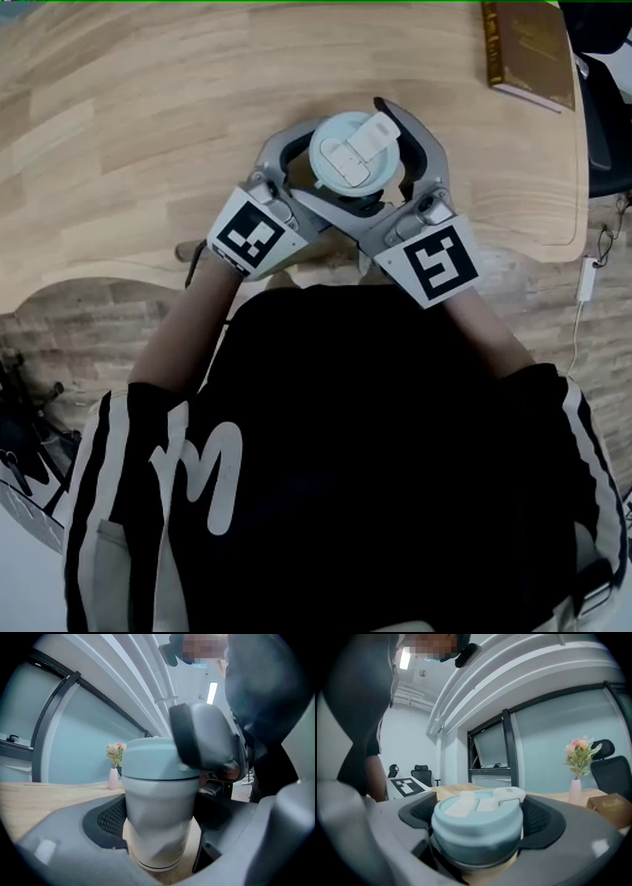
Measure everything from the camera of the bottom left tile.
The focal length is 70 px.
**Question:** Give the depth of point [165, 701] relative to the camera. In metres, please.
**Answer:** 1.06 m

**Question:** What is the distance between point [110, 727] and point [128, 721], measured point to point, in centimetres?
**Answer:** 48 cm

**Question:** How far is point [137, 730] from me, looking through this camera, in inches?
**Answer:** 63 in

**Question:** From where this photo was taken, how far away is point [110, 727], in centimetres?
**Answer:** 93 cm

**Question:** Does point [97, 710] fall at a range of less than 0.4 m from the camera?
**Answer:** No

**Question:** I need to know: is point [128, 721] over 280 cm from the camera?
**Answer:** No

